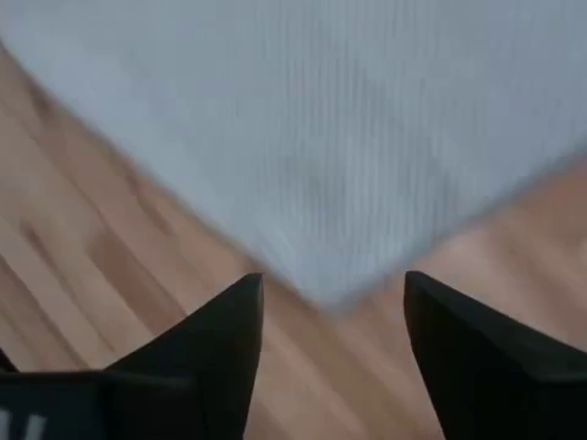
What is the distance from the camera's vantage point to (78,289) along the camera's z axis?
1.123 feet

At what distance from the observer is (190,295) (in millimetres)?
294

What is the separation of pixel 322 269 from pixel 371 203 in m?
0.053

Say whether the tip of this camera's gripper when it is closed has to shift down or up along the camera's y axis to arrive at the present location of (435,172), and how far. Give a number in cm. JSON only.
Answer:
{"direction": "up", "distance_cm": 4.4}

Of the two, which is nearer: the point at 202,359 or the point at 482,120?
the point at 202,359

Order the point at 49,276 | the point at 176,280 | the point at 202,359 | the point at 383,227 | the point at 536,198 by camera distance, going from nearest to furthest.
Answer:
the point at 202,359 → the point at 536,198 → the point at 383,227 → the point at 176,280 → the point at 49,276

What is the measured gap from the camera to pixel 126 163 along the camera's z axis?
0.292 m

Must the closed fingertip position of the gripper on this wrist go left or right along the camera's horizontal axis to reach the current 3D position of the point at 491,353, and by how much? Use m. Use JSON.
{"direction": "right", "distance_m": 0.021}

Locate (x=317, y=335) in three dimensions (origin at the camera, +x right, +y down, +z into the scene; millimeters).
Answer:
(16, 75, 259)

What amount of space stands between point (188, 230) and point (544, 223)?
0.217 meters

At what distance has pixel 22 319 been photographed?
38.5 centimetres

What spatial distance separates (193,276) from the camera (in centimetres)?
28.9

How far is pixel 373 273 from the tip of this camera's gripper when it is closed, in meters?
0.131

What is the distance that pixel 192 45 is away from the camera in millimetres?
251

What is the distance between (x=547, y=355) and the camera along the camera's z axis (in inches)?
2.42

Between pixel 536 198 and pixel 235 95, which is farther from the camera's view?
pixel 235 95

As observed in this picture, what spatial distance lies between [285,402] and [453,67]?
0.781 ft

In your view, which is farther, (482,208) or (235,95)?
(235,95)

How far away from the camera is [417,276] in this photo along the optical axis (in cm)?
10.2

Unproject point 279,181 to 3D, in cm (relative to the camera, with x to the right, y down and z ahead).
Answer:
(-0.9, -2.4, 24.6)

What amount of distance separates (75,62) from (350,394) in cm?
30.4

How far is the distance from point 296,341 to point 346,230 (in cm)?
8.7

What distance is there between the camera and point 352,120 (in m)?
0.221

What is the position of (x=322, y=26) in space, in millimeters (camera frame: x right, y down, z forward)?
(16, -106, 217)

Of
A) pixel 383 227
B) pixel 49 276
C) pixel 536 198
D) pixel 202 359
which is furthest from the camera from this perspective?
pixel 49 276

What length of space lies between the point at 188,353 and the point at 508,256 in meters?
0.190

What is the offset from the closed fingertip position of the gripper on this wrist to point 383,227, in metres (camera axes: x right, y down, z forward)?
(0.039, -0.015, 0.118)
